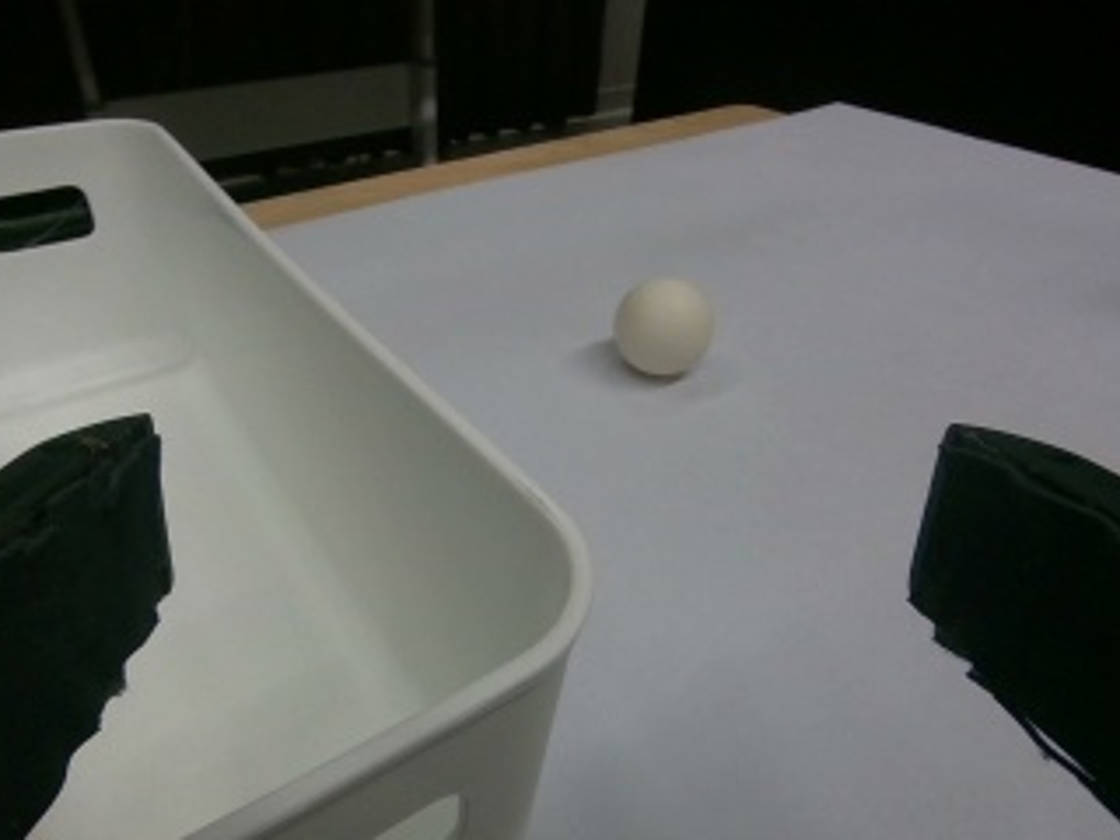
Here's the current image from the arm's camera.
Q: How wide is the small off-white ball at (666,320) from the gripper's point of view? Roughly is fine. Answer in a sentence.
A: The real width of the small off-white ball at (666,320) is roughly 0.04 m.
Q: Find the depth of the small off-white ball at (666,320). Roughly is fine. Answer in a sentence.
A: The range from the camera to the small off-white ball at (666,320) is 0.30 m.
